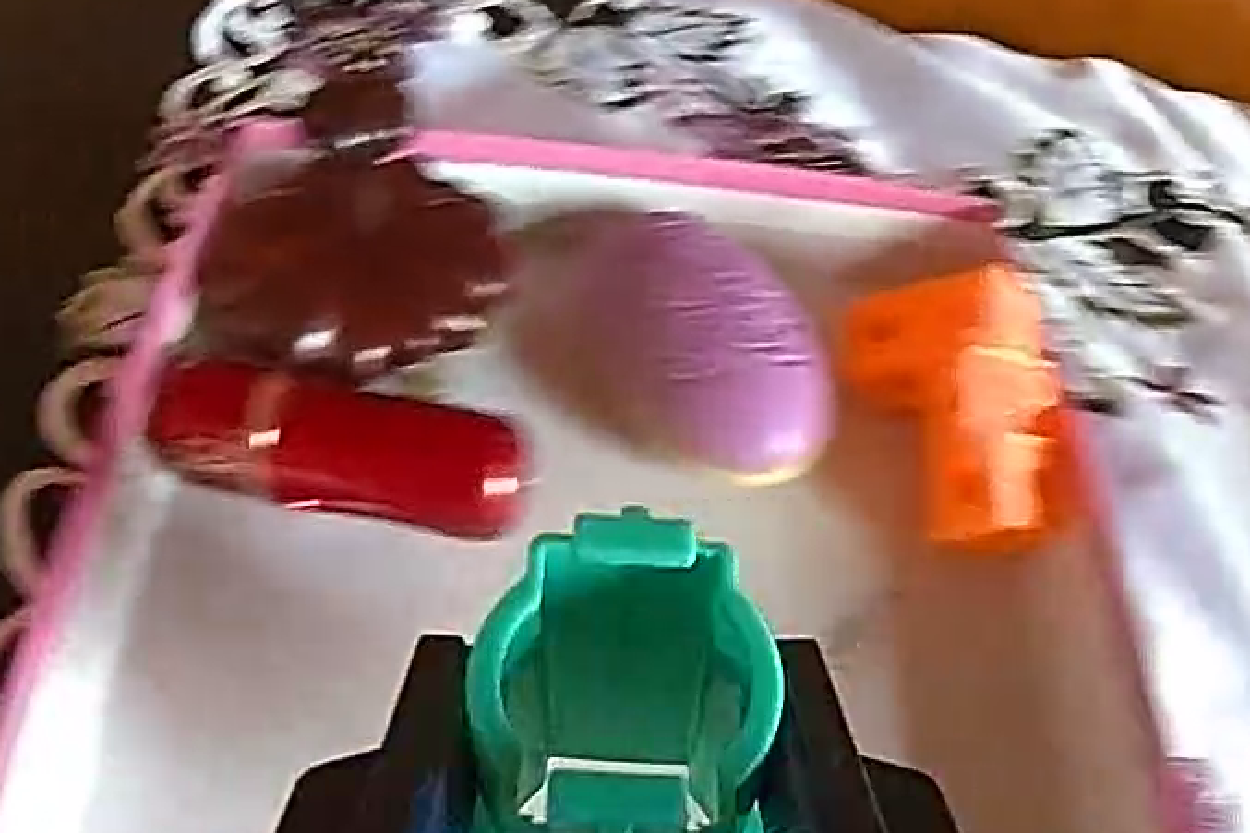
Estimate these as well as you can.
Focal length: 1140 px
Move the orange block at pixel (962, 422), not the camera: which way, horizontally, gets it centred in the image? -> left
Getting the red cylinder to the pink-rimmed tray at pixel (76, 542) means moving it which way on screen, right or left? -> left
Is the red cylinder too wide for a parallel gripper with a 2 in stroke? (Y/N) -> N
